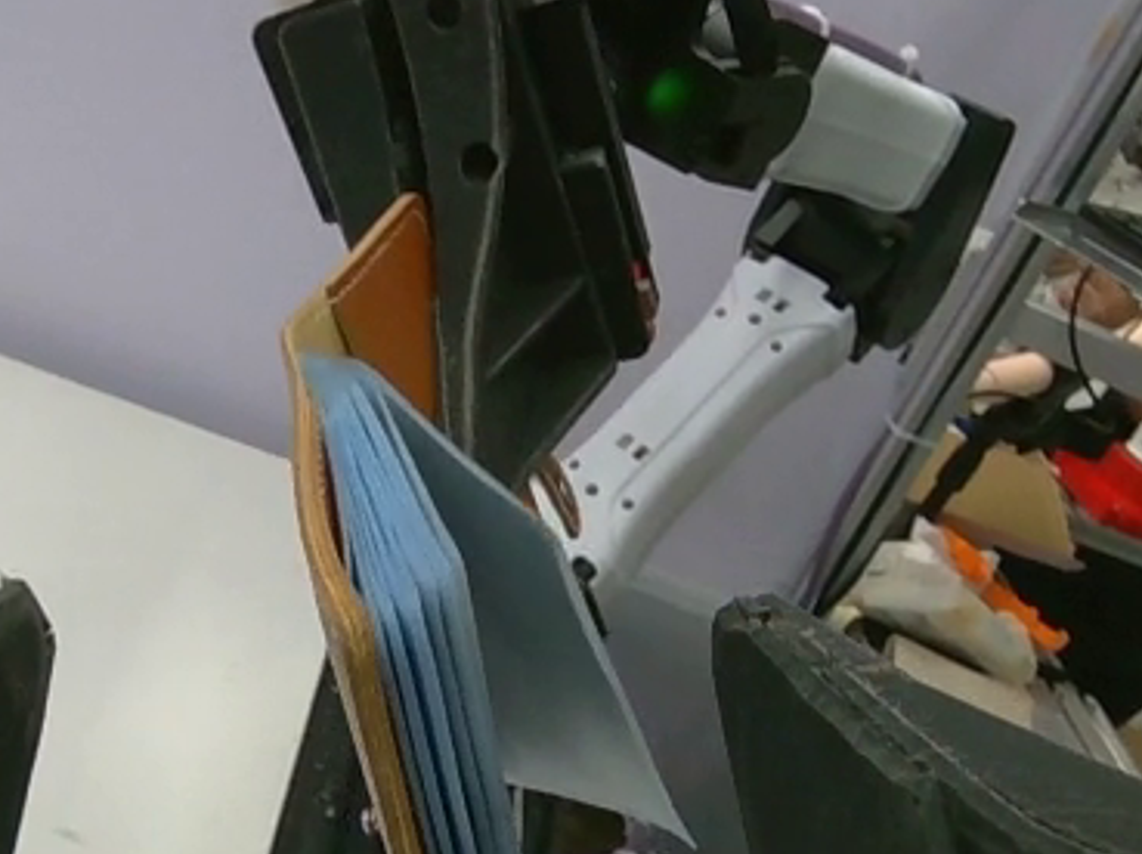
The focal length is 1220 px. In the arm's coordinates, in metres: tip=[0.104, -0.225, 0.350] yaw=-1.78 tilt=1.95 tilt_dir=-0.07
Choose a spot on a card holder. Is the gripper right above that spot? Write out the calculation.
Card holder: pixel (363, 645)
Spot straight below the gripper: (380, 625)
Error right in the image: about -0.001 m
Error up in the image: about 0.001 m
Image right, in the arm's axes = (cos(yaw), sin(yaw)) = (cos(-1.78), sin(-1.78)) = (-0.208, -0.978)
Image up, in the arm's axes = (-sin(yaw), cos(yaw)) = (0.978, -0.208)
Move = error right * image right + error up * image up = -0.001 * (-0.208, -0.978) + 0.001 * (0.978, -0.208) = (0.001, 0.001) m
New position = tip + move = (0.104, -0.225) + (0.001, 0.001) = (0.105, -0.224) m
Length of the move = sqrt(0.001^2 + 0.001^2) = 0.001 m
Lined up (within 0.02 m)? 0.001 < 0.02, so yes
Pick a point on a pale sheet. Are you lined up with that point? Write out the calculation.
Pale sheet: pixel (555, 660)
Spot straight below the gripper: (380, 625)
Error right in the image: about 0.035 m
Error up in the image: about 0.036 m (measured parallel to the ground, though from here the point appears below the landing spot)
Image right, in the arm's axes = (cos(yaw), sin(yaw)) = (cos(-1.78), sin(-1.78)) = (-0.208, -0.978)
Image up, in the arm's axes = (-sin(yaw), cos(yaw)) = (0.978, -0.208)
Move = error right * image right + error up * image up = 0.035 * (-0.208, -0.978) + 0.036 * (0.978, -0.208) = (0.028, -0.042) m
New position = tip + move = (0.104, -0.225) + (0.028, -0.042) = (0.132, -0.267) m
Length of the move = sqrt(0.028^2 + (-0.042)^2) = 0.050 m
Lined up (within 0.02 m)? 0.050 >= 0.02, so no
